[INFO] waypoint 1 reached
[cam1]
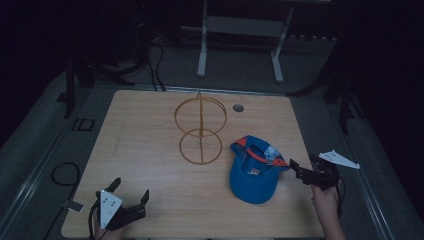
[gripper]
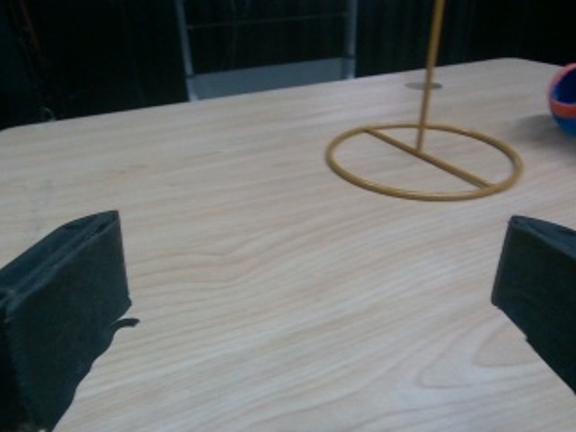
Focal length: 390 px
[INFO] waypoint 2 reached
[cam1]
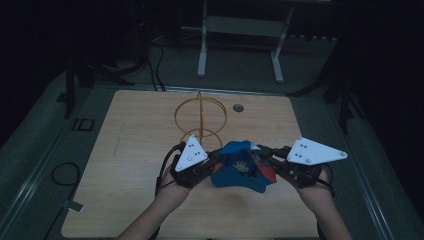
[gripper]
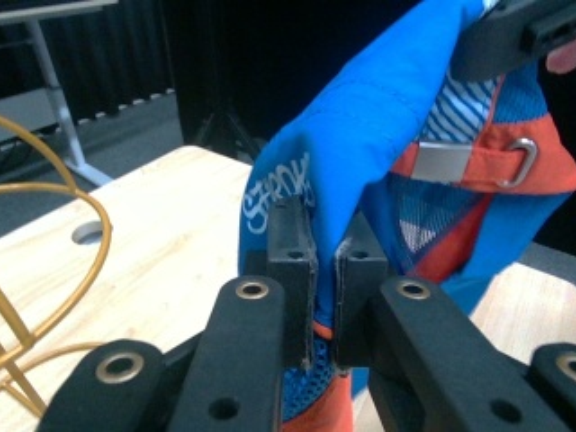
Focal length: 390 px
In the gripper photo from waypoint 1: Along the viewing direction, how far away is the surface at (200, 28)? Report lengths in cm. 171.2
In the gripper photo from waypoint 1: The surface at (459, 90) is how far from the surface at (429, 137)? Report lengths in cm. 19.3
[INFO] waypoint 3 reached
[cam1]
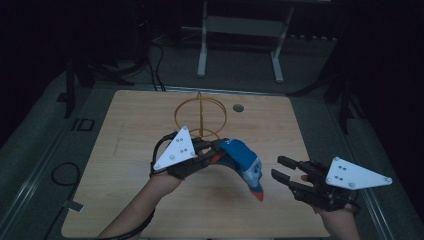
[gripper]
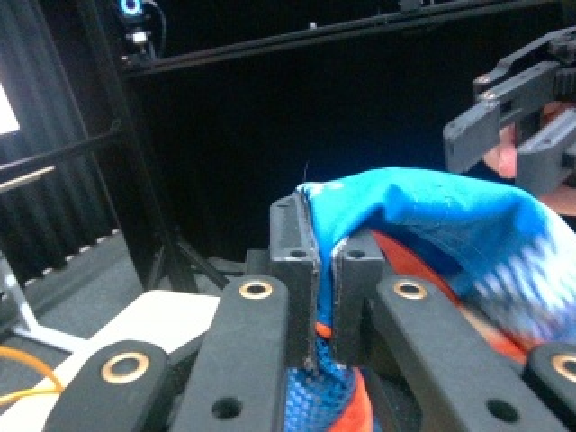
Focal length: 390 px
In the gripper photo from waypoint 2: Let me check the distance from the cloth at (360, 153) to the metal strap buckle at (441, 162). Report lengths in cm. 6.1
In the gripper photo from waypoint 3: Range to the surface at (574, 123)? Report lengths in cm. 16.5
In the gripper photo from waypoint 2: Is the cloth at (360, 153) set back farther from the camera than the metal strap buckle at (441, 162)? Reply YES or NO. NO
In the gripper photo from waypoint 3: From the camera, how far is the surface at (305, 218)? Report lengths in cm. 9.9
